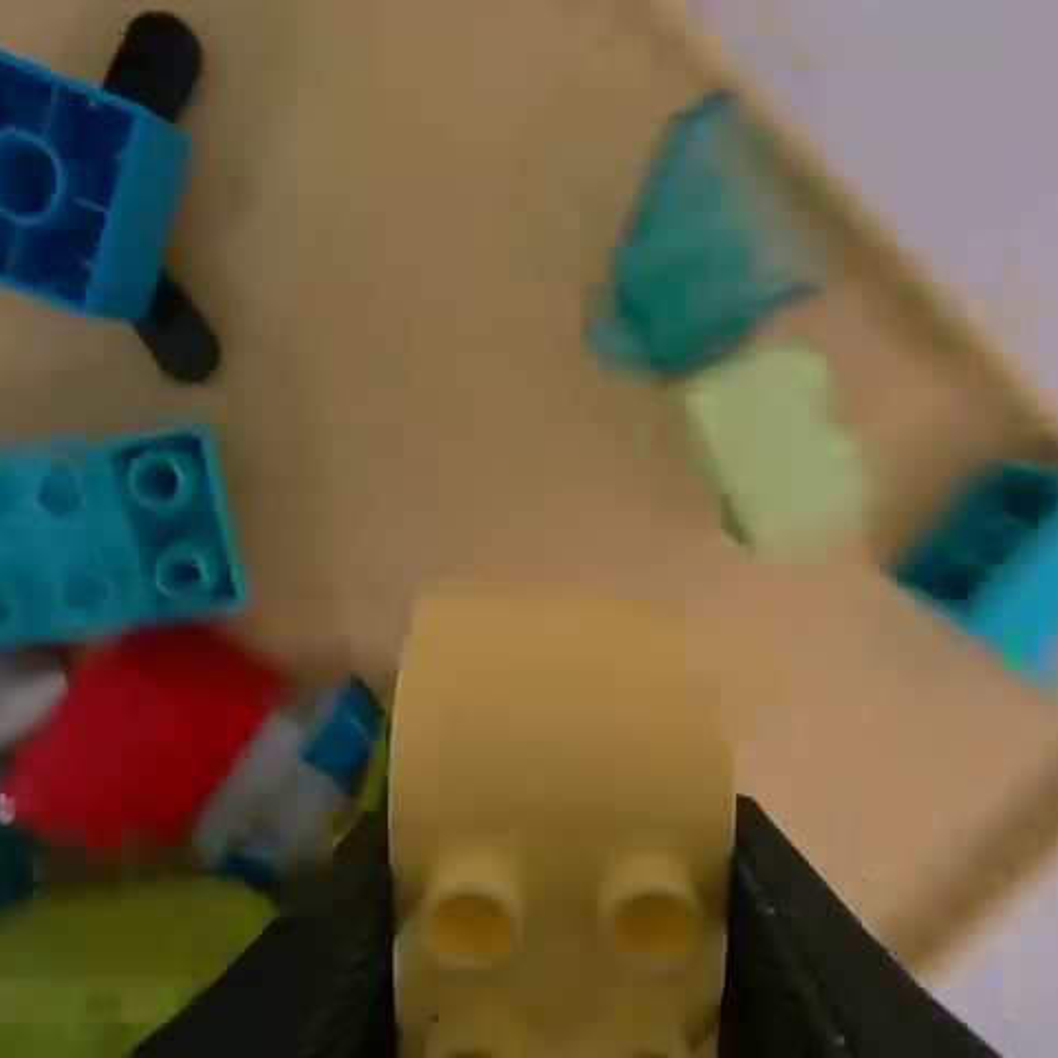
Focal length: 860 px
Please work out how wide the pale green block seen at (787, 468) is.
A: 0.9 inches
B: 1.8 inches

A: 0.9 inches

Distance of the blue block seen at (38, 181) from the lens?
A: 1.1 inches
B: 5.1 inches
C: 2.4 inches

B: 5.1 inches

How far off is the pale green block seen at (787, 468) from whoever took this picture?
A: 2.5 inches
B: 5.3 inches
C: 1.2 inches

B: 5.3 inches

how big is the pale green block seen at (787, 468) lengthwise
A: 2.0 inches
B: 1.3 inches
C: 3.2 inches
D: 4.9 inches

B: 1.3 inches

